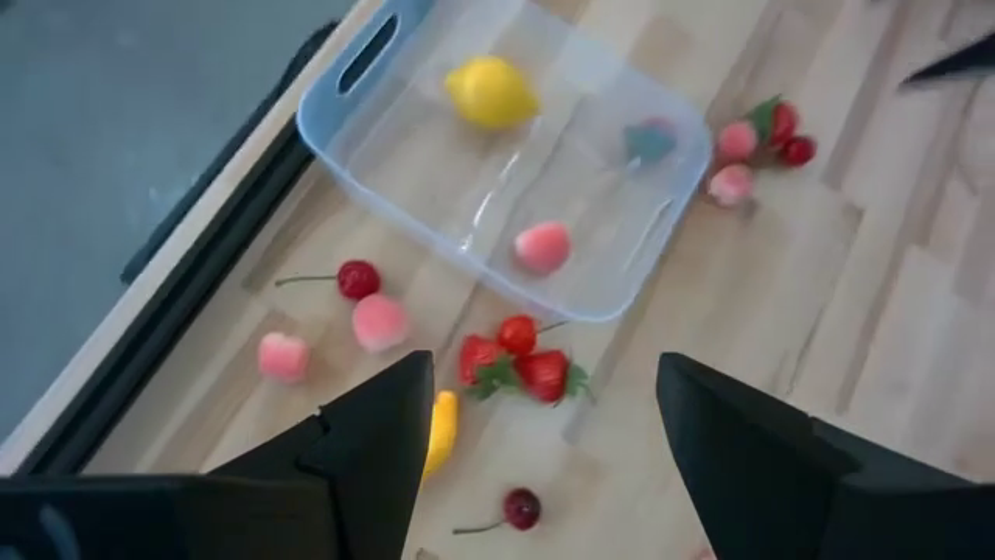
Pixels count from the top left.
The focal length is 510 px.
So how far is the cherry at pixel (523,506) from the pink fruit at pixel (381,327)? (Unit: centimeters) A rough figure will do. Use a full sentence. Going straight from the cherry at pixel (523,506) to the pink fruit at pixel (381,327) covers 13 centimeters.
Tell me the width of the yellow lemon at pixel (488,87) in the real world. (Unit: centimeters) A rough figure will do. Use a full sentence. From the image, the width of the yellow lemon at pixel (488,87) is estimated at 5 centimeters.
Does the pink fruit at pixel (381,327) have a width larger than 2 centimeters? yes
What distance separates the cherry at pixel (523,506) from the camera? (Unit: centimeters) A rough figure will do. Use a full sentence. Along the camera's viewing axis, the cherry at pixel (523,506) is 29 centimeters out.
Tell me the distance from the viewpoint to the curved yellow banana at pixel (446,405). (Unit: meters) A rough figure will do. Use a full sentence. The distance from the camera to the curved yellow banana at pixel (446,405) is 0.30 meters.
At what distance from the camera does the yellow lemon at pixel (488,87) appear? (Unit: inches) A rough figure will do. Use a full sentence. The yellow lemon at pixel (488,87) appears at a camera distance of 12 inches.
